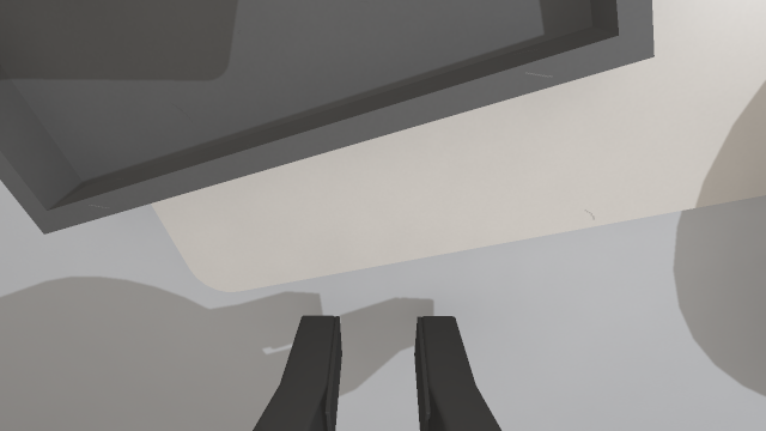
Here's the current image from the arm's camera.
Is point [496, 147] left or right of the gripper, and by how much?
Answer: 0.027 meters right
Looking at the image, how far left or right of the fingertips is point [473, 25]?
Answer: 0.019 meters right
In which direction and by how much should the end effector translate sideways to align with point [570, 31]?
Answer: 0.037 meters right
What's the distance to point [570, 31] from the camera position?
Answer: 0.083 meters
